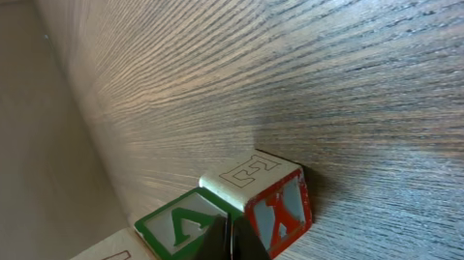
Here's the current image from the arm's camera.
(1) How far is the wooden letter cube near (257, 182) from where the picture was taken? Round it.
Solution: 11 cm.
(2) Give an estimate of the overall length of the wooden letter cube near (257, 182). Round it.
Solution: 4 cm.
